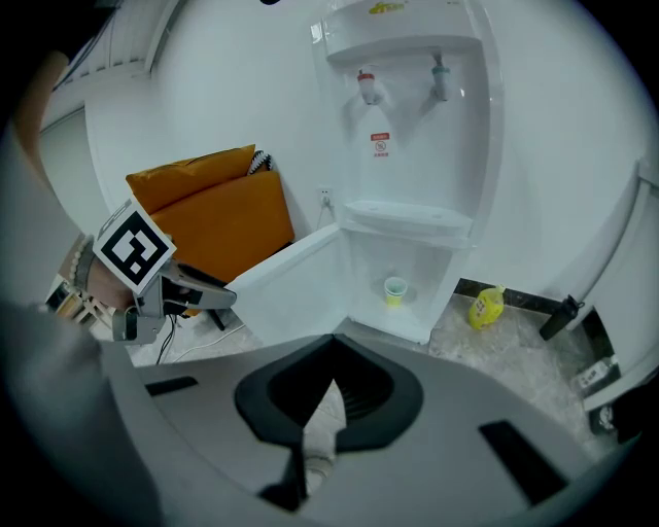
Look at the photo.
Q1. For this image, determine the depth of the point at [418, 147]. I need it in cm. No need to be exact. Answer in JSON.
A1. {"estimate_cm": 21}

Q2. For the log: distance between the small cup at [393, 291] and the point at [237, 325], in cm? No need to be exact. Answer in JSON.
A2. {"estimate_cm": 68}

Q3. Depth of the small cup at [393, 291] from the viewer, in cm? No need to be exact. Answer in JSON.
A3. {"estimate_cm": 51}

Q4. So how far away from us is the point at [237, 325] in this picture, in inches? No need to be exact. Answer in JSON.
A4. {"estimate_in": 24}

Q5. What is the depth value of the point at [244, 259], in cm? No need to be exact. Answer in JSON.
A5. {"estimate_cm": 65}

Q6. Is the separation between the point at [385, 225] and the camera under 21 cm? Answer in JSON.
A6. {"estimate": false}

